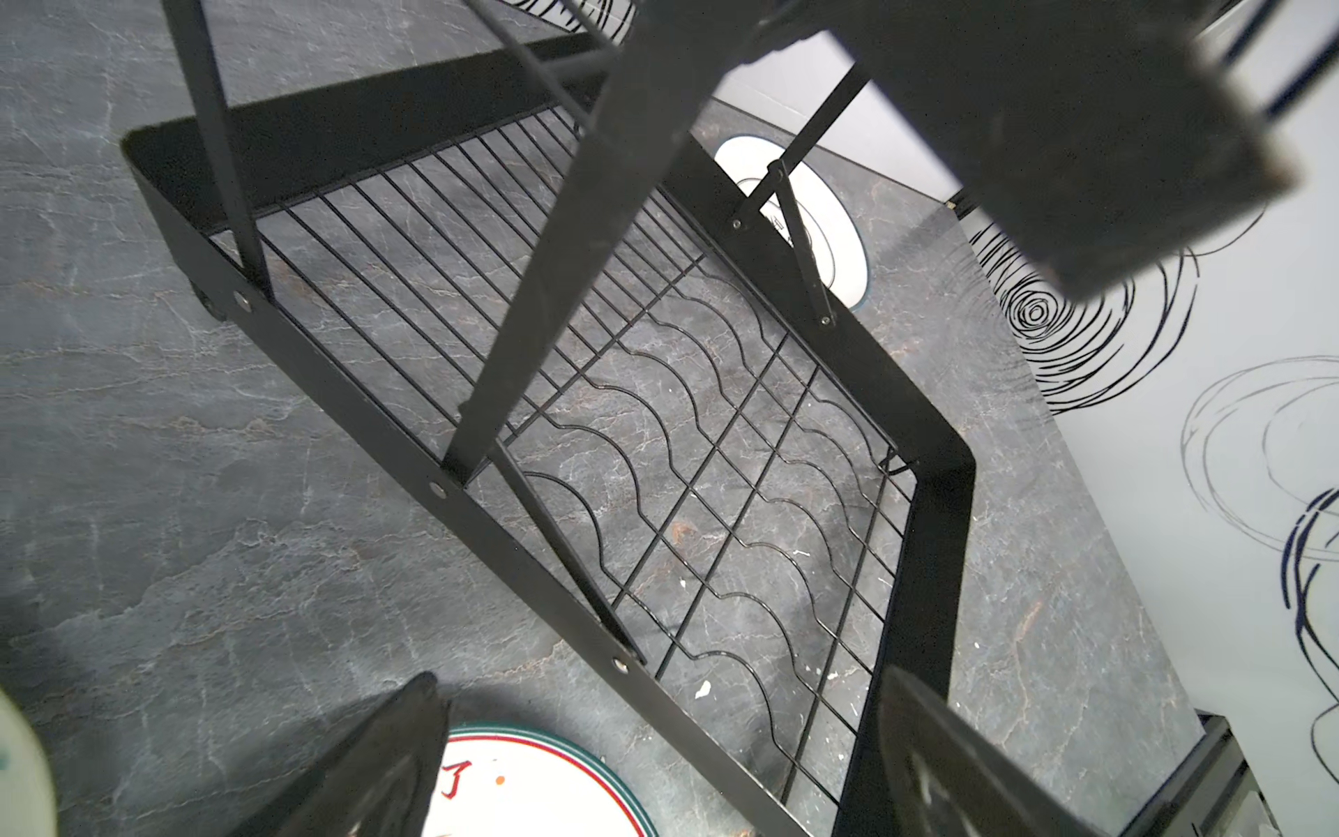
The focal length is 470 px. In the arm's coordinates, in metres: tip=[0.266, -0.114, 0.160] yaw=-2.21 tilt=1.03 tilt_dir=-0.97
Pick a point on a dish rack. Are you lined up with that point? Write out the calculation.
Dish rack: at (713, 498)
Spot straight below the gripper: (503, 685)
Offset right in the image ≈ 0.115 m
Offset up in the image ≈ 0.100 m
Image right, in the arm's axes = (cos(yaw), sin(yaw)) = (cos(-2.21), sin(-2.21)) = (-0.597, -0.803)
Image up, in the arm's axes = (-sin(yaw), cos(yaw)) = (0.803, -0.597)
Move = offset right × image right + offset up × image up = 0.115 × (-0.597, -0.803) + 0.100 × (0.803, -0.597) = (0.012, -0.152) m
Target = tip + move = (0.266, -0.114) + (0.012, -0.152) = (0.278, -0.266) m
Distance to move = √(0.012² + (-0.152)²) = 0.152 m
Lined up (within 0.02 m)? 0.152 ≥ 0.02, so no
